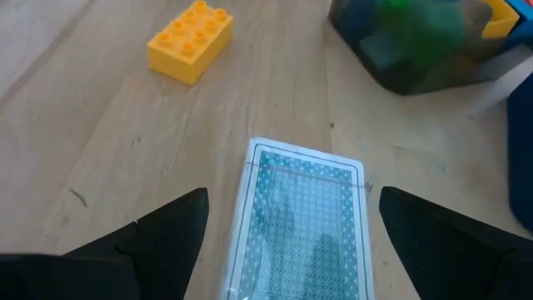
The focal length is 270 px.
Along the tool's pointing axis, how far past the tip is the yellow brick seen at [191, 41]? 95 mm
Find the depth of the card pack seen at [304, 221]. 143 mm
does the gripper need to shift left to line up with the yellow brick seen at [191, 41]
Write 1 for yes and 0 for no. 1
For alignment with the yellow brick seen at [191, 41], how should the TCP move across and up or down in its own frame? 61 mm to the left and 62 mm up
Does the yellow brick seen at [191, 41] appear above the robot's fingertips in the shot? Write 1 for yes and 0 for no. 1
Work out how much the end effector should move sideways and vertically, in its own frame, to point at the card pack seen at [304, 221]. 9 mm to the right and 29 mm down
